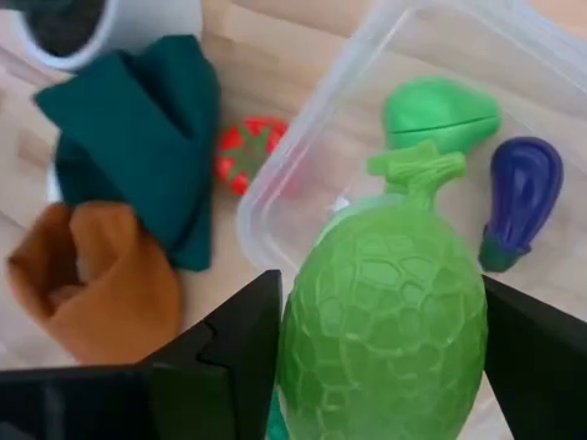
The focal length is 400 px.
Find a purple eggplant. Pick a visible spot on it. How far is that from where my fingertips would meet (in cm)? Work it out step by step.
Where the fingertips would meet: pixel (376, 292), depth ≈ 10.9 cm
Purple eggplant: pixel (517, 194), depth ≈ 20.2 cm
Forward = object depth - fingertip depth = 20.2 - 10.9 = 9.3 cm
Right of the fingertips ≈ 8.1 cm
Down from the fingertips ≈ -3.4 cm
Distance = √(forward² + right² + down²) = √(9.3² + 8.1² + (-3.4)²) = 12.8 cm
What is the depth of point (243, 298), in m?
0.09
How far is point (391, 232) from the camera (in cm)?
8.7
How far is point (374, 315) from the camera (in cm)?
7.9
